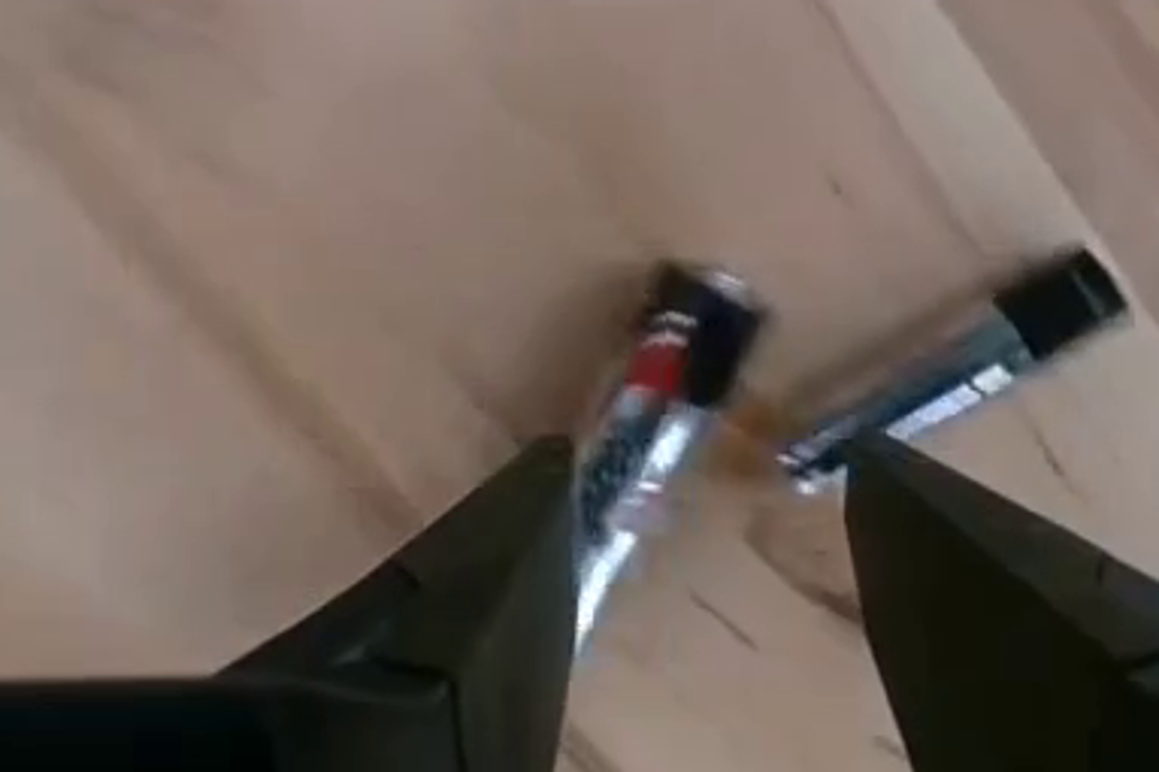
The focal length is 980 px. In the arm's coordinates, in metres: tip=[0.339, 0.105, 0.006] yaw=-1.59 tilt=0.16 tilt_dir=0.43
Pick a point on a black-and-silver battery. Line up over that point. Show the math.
Black-and-silver battery: pixel (700, 319)
Spot straight below the gripper: (726, 432)
Error right in the picture ≈ -0.004 m
Error up in the picture ≈ 0.016 m
Picture right, in the arm's axes = (cos(yaw), sin(yaw)) = (cos(-1.59), sin(-1.59)) = (-0.019, -1.000)
Picture up, in the arm's axes = (-sin(yaw), cos(yaw)) = (1.000, -0.019)
Move = error right × picture right + error up × picture up = -0.004 × (-0.019, -1.000) + 0.016 × (1.000, -0.019) = (0.016, 0.004) m
New position = tip + move = (0.339, 0.105) + (0.016, 0.004) = (0.355, 0.109) m
Length of the move = √(0.016² + 0.004²) = 0.016 m
Lined up before moving (within 0.02 m)? 0.016 < 0.02, so yes
